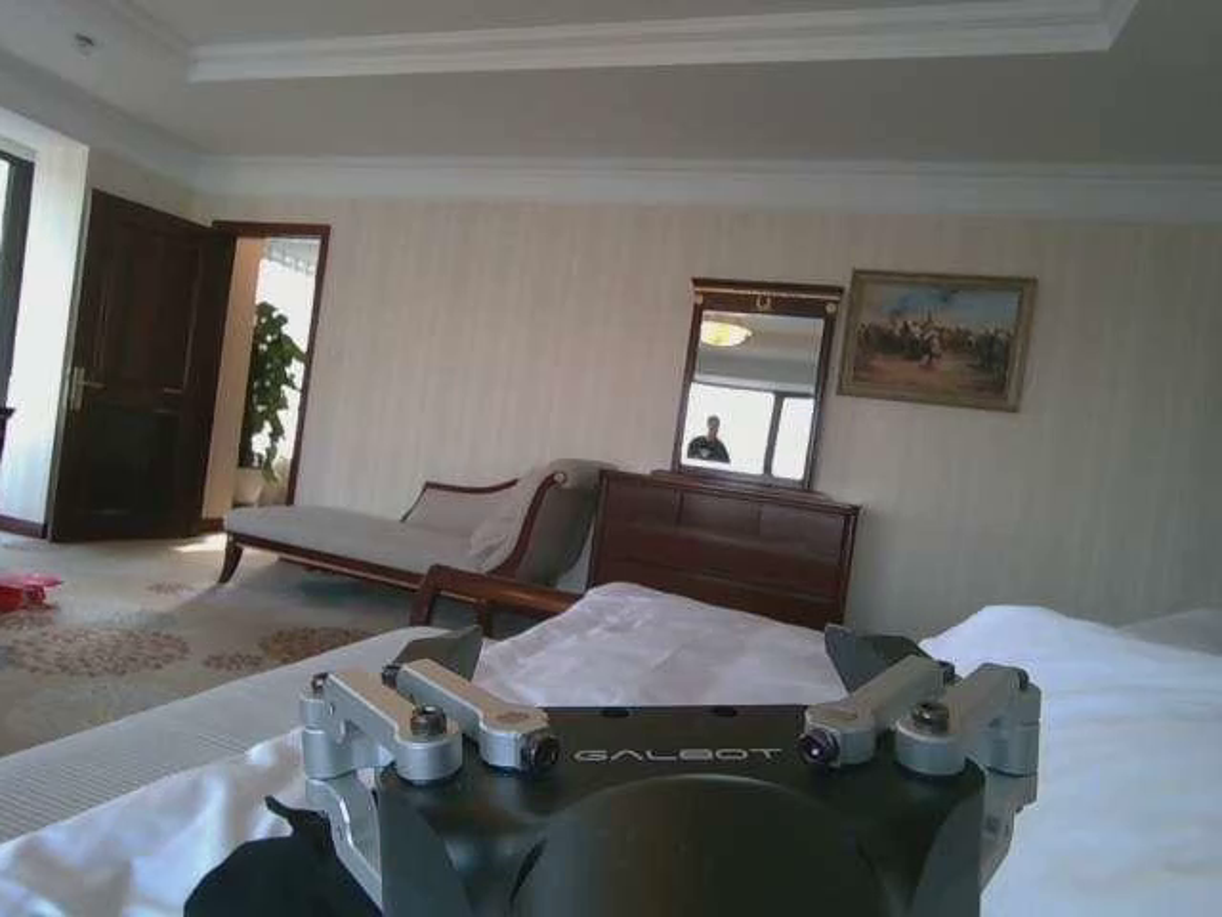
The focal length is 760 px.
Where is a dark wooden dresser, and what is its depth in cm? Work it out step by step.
Position in the image: (766, 553)
Endpoints: (596, 524), (850, 566)
Size in the image = sqrt((850 - 596)**2 + (566 - 524)**2) = 257 px
Real size ~ 112.3 cm
Distance = focal length * real size / size in the image = 760 * 112.3 / 257 = 332.1 cm
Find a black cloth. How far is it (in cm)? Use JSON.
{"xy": [294, 877], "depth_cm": 48.5}
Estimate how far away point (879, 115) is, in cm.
307.1
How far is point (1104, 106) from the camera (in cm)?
278.3
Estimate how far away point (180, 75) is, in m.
3.56
